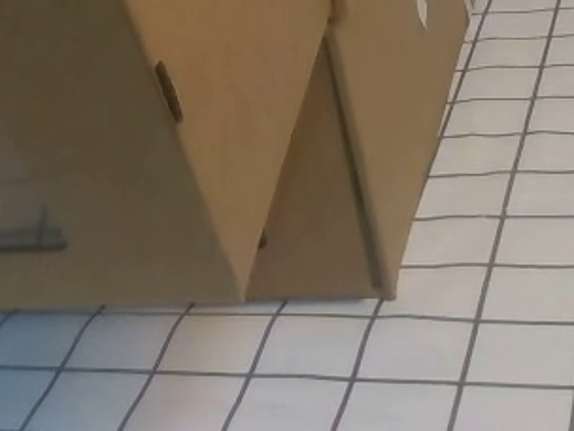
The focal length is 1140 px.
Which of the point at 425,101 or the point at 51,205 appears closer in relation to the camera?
the point at 51,205

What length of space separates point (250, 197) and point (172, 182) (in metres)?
0.042

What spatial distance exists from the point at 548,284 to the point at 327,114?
134 mm

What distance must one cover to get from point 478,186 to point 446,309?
10.0cm

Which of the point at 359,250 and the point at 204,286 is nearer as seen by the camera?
the point at 204,286

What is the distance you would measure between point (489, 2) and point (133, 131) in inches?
20.35

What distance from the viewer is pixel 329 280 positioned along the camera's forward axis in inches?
20.88

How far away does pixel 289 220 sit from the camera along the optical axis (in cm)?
51.1

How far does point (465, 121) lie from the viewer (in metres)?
0.647

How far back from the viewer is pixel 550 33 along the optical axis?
71.5 cm

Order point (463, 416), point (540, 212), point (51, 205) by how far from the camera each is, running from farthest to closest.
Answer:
point (540, 212) → point (463, 416) → point (51, 205)

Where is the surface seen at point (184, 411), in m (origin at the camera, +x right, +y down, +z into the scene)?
(-0.044, 0.085, 0.502)

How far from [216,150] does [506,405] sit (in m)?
0.194

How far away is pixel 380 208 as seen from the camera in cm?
50.9

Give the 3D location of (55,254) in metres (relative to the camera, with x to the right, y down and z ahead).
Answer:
(-0.068, 0.011, 0.344)

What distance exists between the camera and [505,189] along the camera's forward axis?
1.910 feet

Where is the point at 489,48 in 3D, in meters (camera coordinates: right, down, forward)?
(0.129, -0.106, 0.716)

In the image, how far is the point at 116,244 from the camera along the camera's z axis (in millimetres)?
335

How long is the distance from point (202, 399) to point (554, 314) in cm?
15.8

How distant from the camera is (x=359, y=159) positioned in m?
0.481

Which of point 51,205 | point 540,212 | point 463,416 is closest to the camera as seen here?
point 51,205

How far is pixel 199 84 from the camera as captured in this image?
1.034 feet

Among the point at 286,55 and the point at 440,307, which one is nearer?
the point at 286,55
